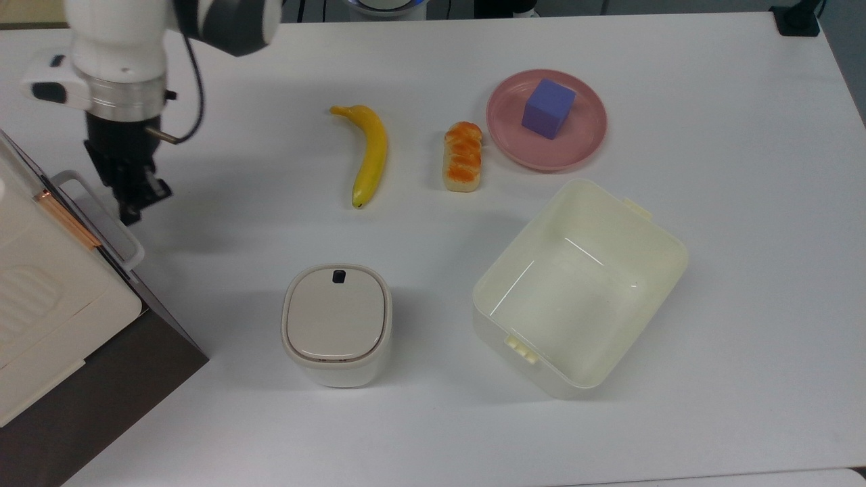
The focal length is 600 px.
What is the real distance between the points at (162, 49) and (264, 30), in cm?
10.1
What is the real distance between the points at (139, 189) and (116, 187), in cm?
2.5
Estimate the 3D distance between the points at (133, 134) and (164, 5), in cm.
14.3
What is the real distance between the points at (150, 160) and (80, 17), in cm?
17.5
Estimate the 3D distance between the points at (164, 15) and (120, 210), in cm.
27.6
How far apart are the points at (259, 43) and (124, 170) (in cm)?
20.9
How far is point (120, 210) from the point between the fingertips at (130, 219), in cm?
2.3
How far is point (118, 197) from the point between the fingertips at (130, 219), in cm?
4.5
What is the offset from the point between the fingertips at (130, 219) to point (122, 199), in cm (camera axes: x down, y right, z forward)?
-2.2, 1.1, -4.1
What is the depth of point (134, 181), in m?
0.681
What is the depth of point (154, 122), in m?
0.641
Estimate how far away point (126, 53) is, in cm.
56.0
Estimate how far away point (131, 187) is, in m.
0.695
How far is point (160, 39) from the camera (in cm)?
57.9
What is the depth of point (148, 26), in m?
0.552
